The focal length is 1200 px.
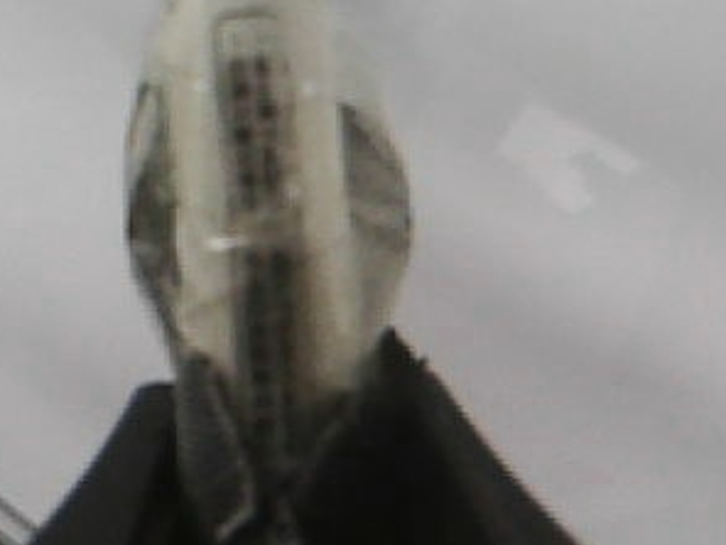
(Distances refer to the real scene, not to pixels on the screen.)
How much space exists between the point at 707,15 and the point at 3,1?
13.1cm

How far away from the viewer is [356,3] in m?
0.186

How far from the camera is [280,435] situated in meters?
0.099

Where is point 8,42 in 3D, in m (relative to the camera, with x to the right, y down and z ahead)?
(-0.070, -0.045, 0.231)

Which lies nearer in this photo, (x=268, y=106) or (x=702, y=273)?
(x=268, y=106)

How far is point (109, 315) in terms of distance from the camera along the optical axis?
0.268m

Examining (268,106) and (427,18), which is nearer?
(268,106)

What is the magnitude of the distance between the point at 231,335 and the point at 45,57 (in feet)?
0.483

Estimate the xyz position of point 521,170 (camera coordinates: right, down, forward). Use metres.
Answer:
(0.025, -0.016, 0.191)

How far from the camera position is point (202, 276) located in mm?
98

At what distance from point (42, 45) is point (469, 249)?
0.091 meters

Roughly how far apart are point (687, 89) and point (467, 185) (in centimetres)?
4.1

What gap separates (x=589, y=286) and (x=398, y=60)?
48 mm

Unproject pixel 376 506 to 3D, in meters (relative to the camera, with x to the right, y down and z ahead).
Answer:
(0.001, 0.017, 0.090)

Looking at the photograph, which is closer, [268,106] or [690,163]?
[268,106]

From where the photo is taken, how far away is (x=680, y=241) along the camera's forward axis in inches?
7.29

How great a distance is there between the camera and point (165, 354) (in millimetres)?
266

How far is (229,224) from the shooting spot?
0.097 meters

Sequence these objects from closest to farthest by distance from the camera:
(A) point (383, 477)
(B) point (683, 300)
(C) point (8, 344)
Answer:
(A) point (383, 477)
(B) point (683, 300)
(C) point (8, 344)

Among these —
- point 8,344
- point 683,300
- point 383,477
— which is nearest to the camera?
point 383,477

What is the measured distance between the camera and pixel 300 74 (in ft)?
0.319

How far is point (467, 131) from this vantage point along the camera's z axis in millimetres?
191

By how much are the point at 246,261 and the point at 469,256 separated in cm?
11.4
